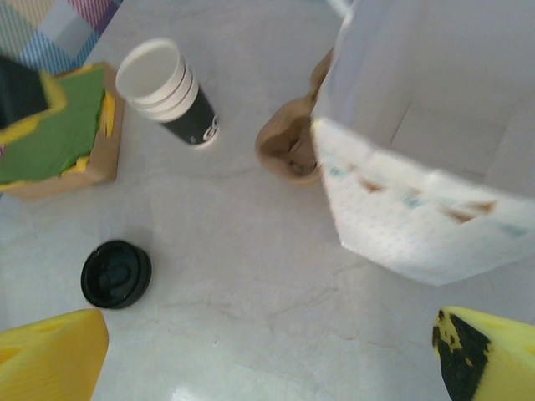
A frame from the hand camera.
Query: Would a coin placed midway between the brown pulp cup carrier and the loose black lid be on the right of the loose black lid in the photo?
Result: yes
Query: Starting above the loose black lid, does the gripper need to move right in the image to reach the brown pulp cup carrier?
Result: yes
